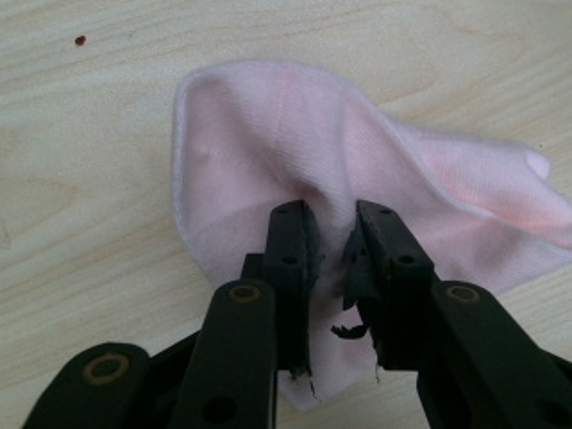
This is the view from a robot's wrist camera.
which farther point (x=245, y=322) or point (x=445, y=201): Point (x=445, y=201)
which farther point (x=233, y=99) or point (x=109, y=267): Point (x=109, y=267)
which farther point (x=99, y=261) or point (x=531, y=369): Point (x=99, y=261)
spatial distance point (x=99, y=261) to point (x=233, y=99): 6.5 centimetres
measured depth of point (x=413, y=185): 10.3 centimetres
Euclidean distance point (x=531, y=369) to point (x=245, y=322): 4.3 centimetres
